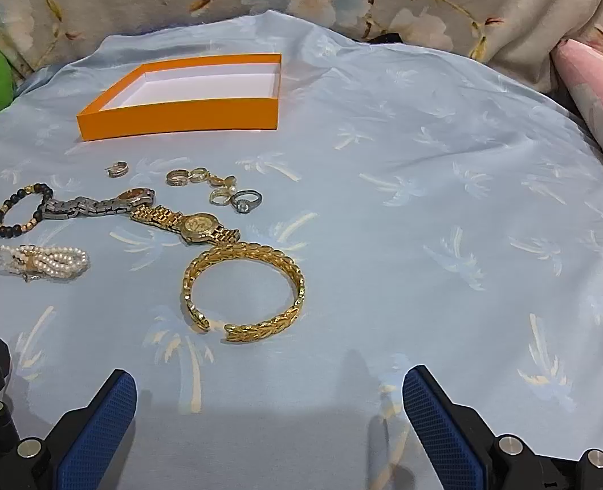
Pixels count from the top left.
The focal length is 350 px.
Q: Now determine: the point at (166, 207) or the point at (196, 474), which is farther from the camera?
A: The point at (166, 207) is the farther one.
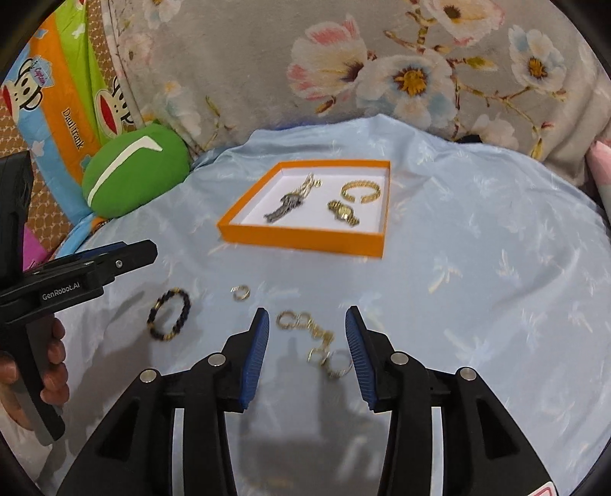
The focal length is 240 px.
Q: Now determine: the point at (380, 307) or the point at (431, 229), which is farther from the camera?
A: The point at (431, 229) is the farther one.
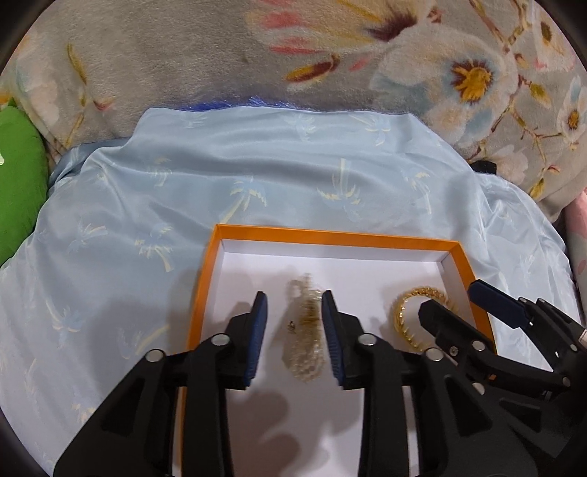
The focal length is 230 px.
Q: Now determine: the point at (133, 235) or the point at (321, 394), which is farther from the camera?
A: The point at (133, 235) is the farther one.
